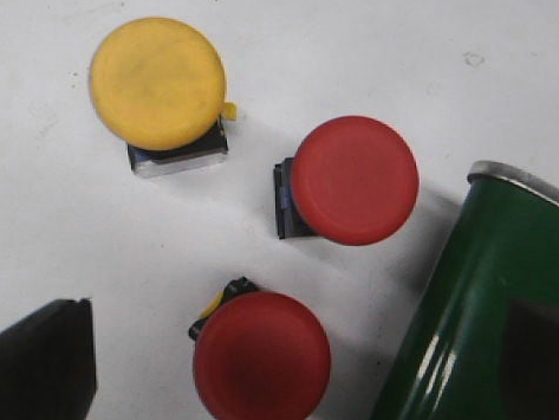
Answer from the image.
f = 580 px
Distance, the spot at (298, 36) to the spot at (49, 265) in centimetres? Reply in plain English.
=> Best guess: 13.9 cm.
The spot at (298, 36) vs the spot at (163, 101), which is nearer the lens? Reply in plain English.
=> That would be the spot at (163, 101).
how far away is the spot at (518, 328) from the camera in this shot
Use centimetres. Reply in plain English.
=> The spot at (518, 328) sits about 9.7 cm away.
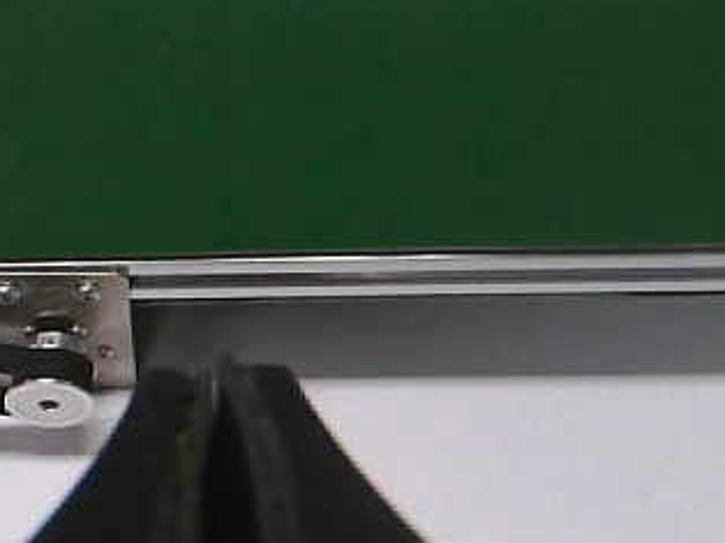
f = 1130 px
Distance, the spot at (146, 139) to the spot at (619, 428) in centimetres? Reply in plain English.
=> Best guess: 18.6 cm.
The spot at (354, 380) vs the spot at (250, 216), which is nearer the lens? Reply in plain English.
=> That would be the spot at (250, 216).
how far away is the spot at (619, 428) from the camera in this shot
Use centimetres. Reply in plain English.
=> The spot at (619, 428) sits about 40.3 cm away.
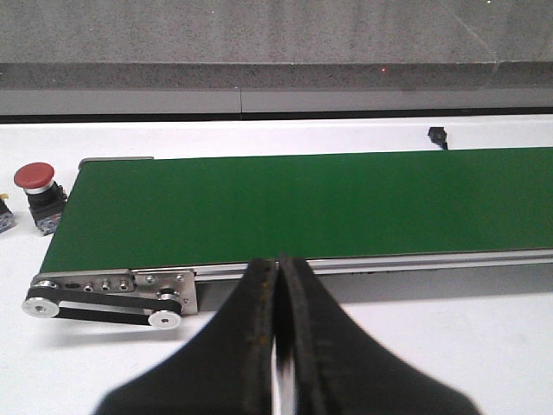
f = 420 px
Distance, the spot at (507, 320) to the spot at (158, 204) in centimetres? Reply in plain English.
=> Best guess: 35.3 cm.
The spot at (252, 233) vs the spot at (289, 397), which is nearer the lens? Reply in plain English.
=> That would be the spot at (289, 397).
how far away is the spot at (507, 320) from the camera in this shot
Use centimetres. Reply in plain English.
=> The spot at (507, 320) sits about 40.5 cm away.
